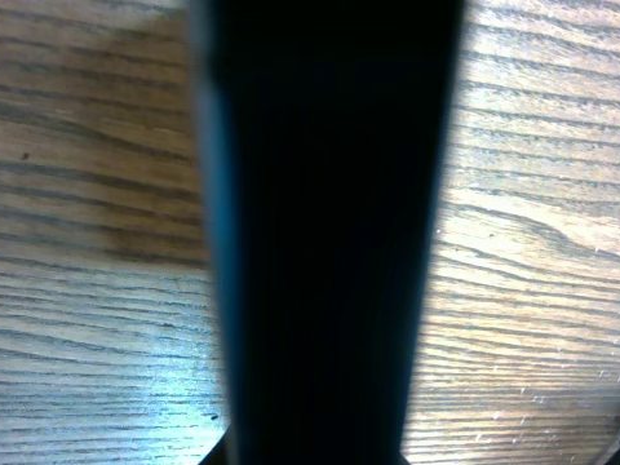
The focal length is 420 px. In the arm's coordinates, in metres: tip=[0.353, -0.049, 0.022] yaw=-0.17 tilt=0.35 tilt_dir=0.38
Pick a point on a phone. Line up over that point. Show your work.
Phone: at (327, 233)
Where the gripper would land: (279, 316)
Gap right in the picture ≈ 0.015 m
Gap up in the picture ≈ 0.025 m
Picture right, in the arm's axes = (cos(yaw), sin(yaw)) = (cos(-0.17), sin(-0.17)) = (0.986, -0.169)
Picture up, in the arm's axes = (-sin(yaw), cos(yaw)) = (0.169, 0.986)
Move = gap right * picture right + gap up * picture up = 0.015 * (0.986, -0.169) + 0.025 * (0.169, 0.986) = (0.019, 0.022) m
Goal = tip + move = (0.353, -0.049) + (0.019, 0.022) = (0.372, -0.027) m
Length of the move = sqrt(0.019^2 + 0.022^2) = 0.029 m
Lined up before moving (within 0.02 m)? 0.029 >= 0.02, so no
